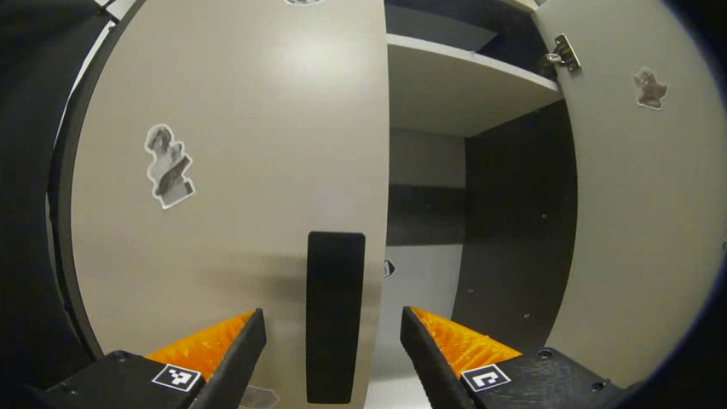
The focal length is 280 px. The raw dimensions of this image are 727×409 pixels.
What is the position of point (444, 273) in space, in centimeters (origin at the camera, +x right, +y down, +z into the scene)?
(15.7, 15.0, 49.4)

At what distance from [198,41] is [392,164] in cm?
37.2

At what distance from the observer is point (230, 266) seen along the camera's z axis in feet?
0.460

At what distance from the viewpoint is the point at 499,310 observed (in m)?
0.358

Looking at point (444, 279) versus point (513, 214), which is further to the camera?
point (444, 279)

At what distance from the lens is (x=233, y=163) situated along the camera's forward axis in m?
0.141

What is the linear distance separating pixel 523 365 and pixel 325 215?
0.430 ft

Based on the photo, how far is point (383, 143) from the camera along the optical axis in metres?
0.162

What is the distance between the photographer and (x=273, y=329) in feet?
0.475

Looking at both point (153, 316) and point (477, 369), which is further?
point (153, 316)

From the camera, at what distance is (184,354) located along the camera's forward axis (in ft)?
0.256

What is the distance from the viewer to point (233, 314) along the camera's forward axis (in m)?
0.139

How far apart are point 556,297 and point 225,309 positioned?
0.338m

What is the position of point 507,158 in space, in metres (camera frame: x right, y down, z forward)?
(0.220, -0.076, 0.368)

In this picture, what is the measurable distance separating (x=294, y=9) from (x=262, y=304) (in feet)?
0.762

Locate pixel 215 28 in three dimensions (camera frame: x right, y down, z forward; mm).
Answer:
(-103, -143, 134)

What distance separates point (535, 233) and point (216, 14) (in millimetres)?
428

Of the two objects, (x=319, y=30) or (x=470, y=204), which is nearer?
(x=319, y=30)

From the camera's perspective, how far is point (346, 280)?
122 millimetres

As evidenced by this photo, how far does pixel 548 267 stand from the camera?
0.897 feet

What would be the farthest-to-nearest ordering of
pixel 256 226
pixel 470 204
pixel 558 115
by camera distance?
pixel 470 204 > pixel 558 115 > pixel 256 226

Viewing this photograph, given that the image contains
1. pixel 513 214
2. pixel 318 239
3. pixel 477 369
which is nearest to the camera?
pixel 477 369

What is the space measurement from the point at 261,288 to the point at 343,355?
0.064 m
